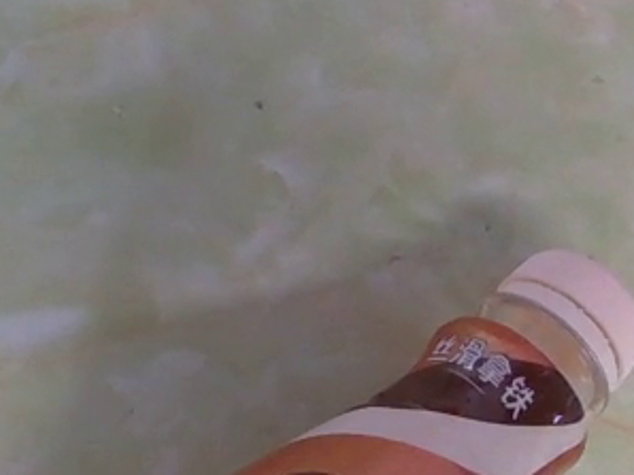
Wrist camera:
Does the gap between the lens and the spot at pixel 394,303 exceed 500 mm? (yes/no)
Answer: no
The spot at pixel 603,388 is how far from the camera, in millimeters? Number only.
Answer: 166
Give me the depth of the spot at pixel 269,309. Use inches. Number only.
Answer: 7.2
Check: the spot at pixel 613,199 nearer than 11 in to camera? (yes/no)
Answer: yes
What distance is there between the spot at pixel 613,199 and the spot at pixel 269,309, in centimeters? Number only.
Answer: 9.3
